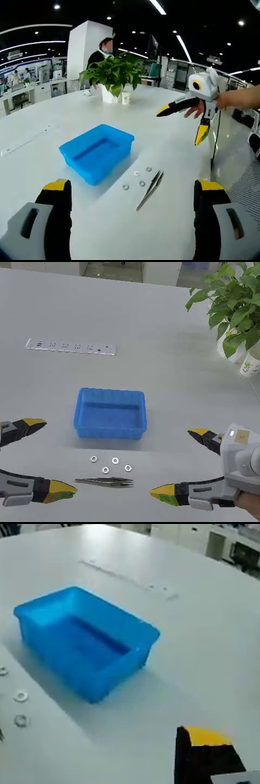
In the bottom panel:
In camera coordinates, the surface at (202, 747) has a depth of 3.8 inches.
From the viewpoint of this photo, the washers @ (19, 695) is 8.9 inches away.
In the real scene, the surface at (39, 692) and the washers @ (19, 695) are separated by 0.9 inches, point to point.
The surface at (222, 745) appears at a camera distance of 3.8 inches.
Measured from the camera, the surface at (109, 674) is 9.0 inches away.
